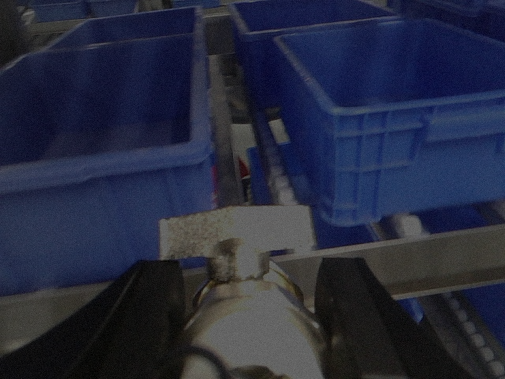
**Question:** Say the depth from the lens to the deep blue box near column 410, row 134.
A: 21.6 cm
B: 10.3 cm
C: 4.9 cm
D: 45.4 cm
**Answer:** D

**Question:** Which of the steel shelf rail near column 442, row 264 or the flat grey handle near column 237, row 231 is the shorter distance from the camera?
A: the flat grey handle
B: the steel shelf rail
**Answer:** A

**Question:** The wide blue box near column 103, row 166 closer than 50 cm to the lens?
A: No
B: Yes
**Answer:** B

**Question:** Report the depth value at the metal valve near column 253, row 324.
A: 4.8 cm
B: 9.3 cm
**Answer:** B

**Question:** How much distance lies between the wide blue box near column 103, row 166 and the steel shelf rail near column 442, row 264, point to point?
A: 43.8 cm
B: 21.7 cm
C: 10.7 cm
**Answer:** A

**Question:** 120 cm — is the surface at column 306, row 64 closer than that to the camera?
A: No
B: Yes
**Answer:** B

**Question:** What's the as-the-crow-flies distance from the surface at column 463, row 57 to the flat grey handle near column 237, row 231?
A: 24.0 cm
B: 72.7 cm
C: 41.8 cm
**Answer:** B

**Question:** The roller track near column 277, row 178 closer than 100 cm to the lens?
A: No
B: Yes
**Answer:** B

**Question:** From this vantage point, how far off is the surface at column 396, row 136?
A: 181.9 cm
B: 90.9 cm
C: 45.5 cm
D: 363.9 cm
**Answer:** C

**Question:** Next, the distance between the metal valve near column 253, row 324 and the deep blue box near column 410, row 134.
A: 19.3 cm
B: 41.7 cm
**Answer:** B

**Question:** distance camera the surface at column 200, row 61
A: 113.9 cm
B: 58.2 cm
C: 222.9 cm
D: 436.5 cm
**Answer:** B

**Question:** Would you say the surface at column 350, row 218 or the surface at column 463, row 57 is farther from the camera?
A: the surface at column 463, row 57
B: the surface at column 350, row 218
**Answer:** A

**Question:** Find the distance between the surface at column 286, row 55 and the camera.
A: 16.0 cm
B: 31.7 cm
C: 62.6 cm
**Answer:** C

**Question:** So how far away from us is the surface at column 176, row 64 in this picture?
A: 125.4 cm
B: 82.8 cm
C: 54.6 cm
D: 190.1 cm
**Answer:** B

